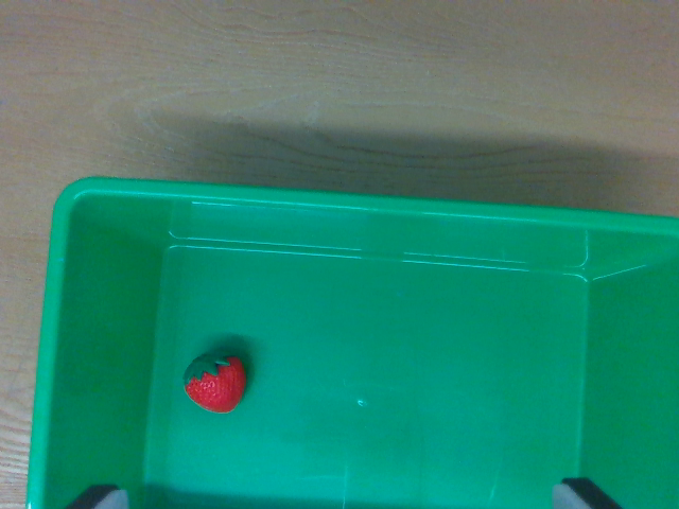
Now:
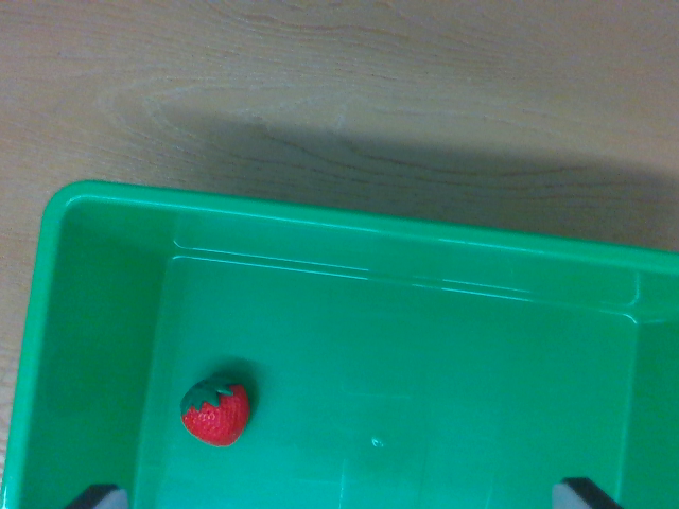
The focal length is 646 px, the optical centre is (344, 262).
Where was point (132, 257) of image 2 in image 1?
[133, 246]
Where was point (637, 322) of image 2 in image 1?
[587, 281]
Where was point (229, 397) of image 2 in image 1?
[227, 366]
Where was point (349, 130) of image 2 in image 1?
[322, 124]
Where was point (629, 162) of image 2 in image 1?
[574, 139]
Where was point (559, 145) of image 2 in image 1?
[511, 128]
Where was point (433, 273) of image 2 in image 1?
[403, 247]
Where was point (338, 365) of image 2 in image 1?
[324, 336]
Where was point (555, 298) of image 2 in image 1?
[514, 264]
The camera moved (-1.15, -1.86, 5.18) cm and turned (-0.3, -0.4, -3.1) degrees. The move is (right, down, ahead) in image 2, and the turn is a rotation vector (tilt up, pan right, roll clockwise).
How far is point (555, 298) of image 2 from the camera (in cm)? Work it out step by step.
Match in image 1: (514, 264)
Lens distortion: small
Corrected for the turn = (514, 264) rotated by (0.3, 0.4, 3.1) degrees = (519, 270)
Parallax in x = 519 - 555 = -36 px
Pixels from centre = 519 - 344 = 175 px
Depth = (focal length * move right - pixels from centre * move ahead) / parallax = (646 * (-1.15) - 175 * 5.18) / (-36) = (-742.9 - 906.5) / (-36) = -1649.4 / (-36) = 45.8 cm
